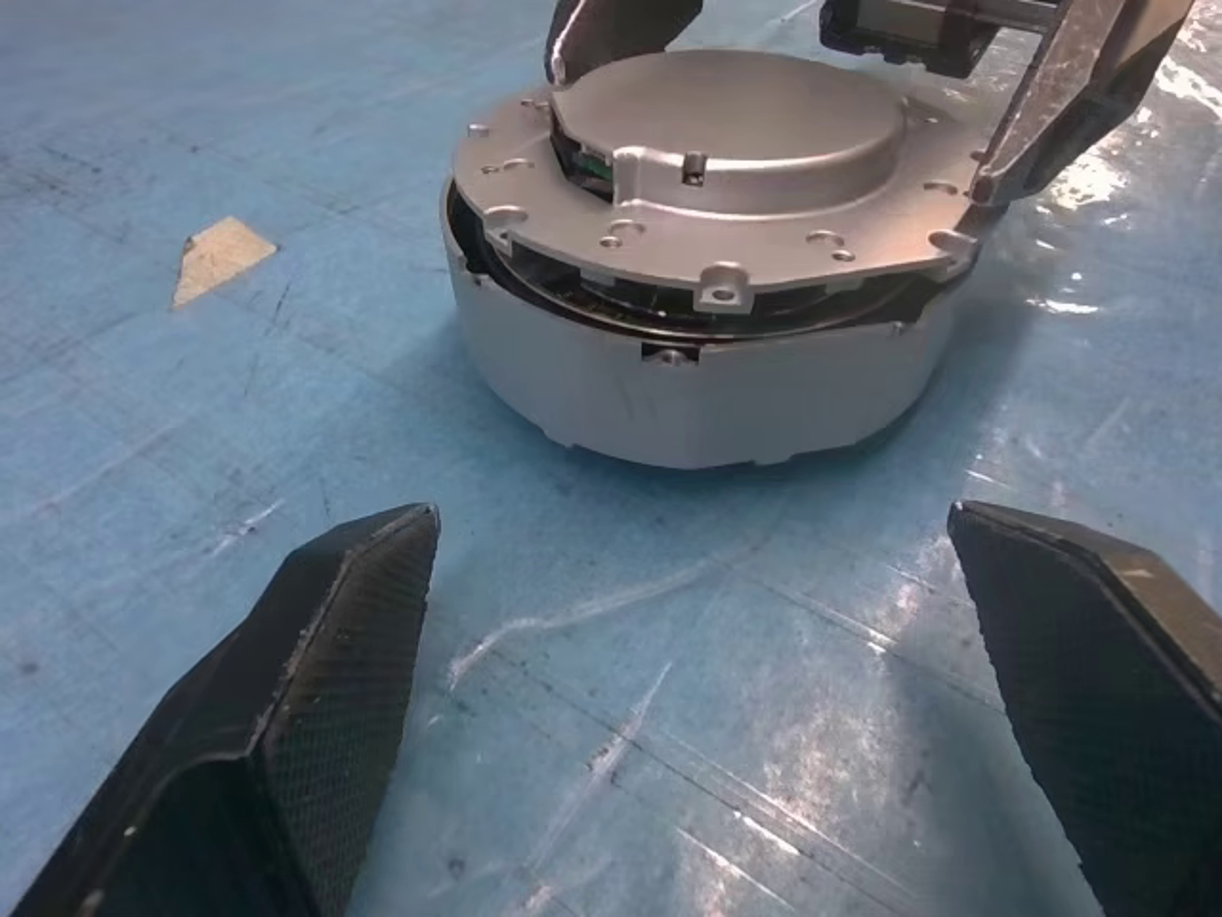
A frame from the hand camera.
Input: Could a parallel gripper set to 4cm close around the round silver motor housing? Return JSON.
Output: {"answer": false}
